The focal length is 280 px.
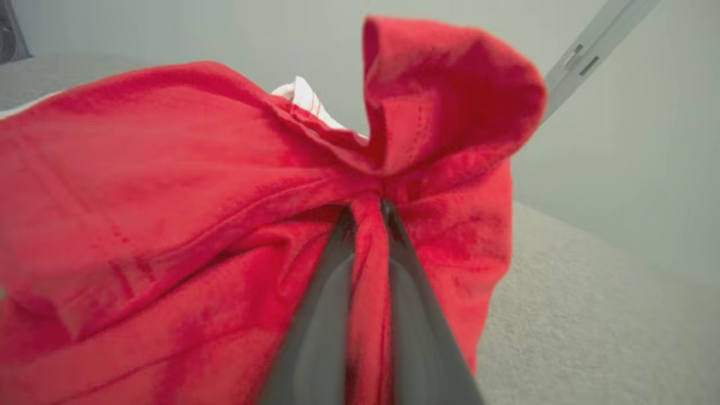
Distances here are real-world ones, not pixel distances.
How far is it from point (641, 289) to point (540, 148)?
357mm

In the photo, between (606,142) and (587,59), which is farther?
(606,142)

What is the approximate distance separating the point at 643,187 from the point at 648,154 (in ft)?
0.311

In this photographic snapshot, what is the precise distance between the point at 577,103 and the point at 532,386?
49.2 cm

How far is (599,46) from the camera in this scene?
0.380 metres

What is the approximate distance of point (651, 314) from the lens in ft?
0.686

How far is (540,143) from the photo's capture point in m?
0.513

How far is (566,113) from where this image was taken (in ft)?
1.527

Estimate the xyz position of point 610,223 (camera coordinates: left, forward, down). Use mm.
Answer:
(-604, 639, 70)

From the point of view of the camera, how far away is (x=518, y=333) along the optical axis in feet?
0.486

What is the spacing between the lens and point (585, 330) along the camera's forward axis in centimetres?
16.9

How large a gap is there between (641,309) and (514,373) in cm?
16.8

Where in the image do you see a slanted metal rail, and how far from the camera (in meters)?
(596,51), 0.385 meters

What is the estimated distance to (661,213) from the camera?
600 mm

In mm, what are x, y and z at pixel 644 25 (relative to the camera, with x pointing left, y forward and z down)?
(-391, 349, -232)

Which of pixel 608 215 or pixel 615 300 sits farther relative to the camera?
pixel 608 215

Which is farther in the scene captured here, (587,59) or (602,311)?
(587,59)

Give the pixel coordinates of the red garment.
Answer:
(169, 168)

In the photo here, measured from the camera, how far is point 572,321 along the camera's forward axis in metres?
0.170
